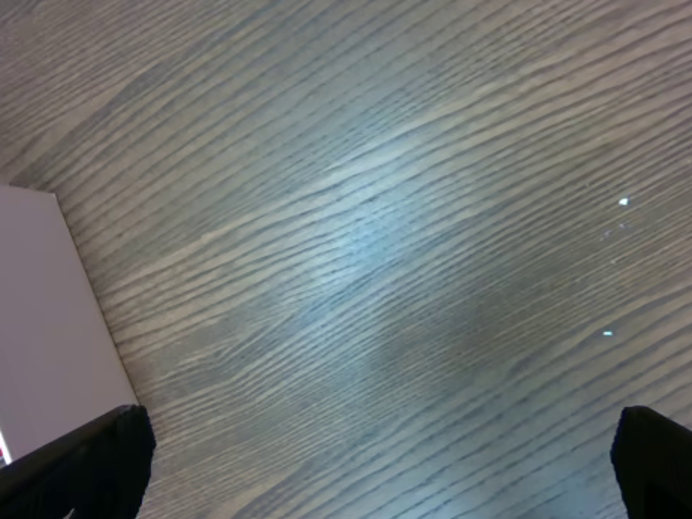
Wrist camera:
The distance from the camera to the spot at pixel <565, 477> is 294 millimetres.
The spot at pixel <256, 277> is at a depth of 325 millimetres.
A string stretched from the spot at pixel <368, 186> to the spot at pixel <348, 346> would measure 104 millimetres.
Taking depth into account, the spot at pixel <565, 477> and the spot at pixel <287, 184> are 257 millimetres apart.
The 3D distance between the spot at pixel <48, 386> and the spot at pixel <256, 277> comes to 129 millimetres.
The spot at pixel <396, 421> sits 310 millimetres from the camera.
